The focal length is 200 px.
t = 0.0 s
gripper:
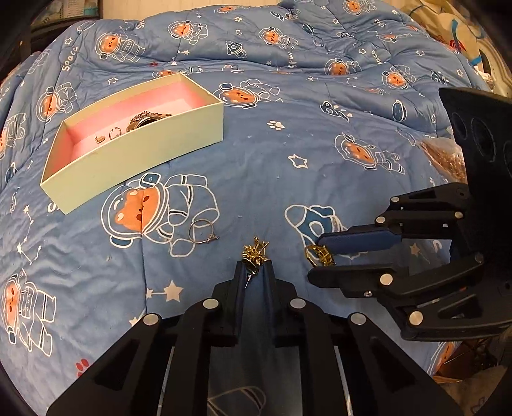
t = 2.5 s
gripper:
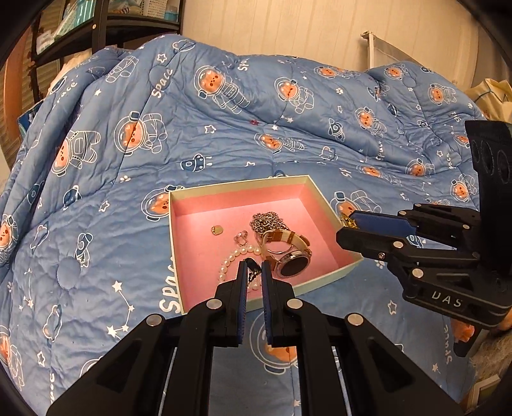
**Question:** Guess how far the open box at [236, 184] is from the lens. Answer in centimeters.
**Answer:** 25.0 centimetres

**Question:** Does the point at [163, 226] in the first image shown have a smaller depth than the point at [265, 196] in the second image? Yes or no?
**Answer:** yes

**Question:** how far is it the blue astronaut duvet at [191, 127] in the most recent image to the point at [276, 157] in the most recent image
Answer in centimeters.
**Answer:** 18.6 centimetres

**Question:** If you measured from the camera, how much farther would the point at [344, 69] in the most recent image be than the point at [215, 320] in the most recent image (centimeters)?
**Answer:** 46.7 centimetres

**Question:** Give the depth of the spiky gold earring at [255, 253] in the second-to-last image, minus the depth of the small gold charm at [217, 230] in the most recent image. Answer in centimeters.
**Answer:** -12.2 centimetres

